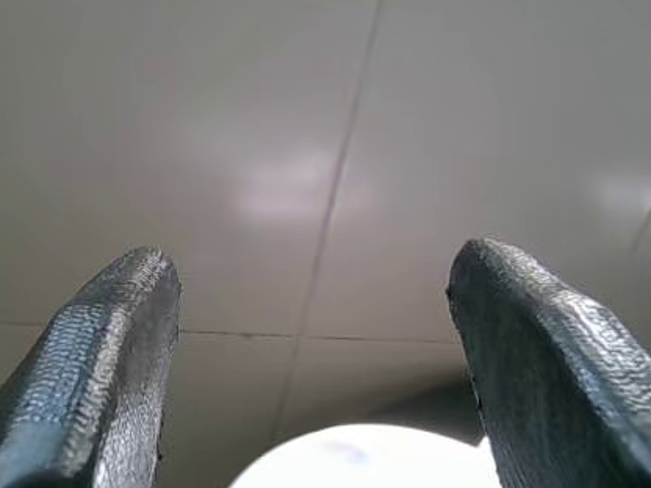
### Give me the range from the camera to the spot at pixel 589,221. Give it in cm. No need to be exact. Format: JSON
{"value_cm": 38}

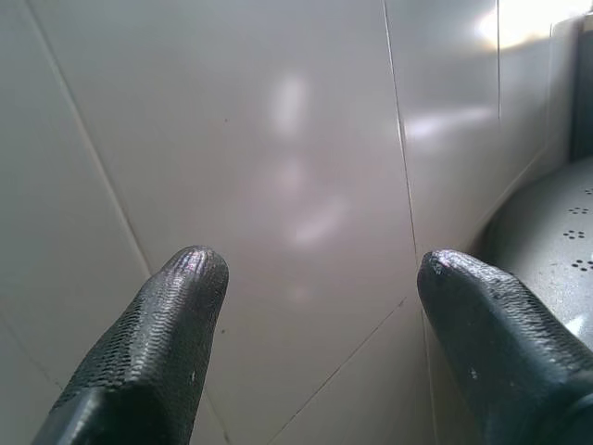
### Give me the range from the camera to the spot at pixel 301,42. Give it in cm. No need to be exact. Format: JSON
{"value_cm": 19}

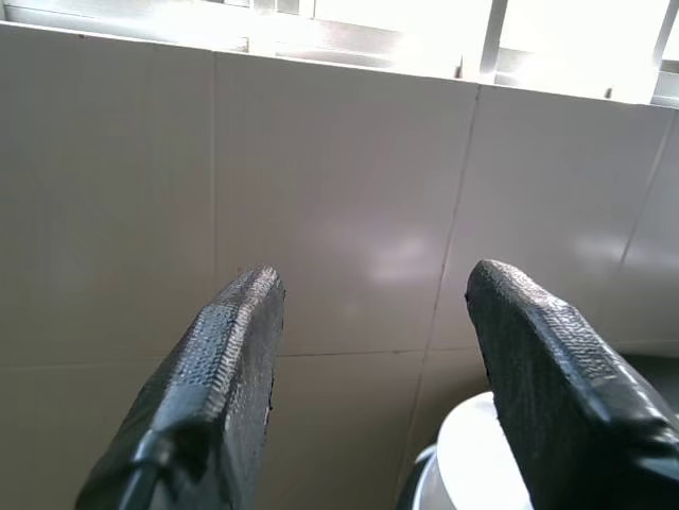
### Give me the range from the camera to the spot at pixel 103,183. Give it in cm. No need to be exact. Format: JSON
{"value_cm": 29}

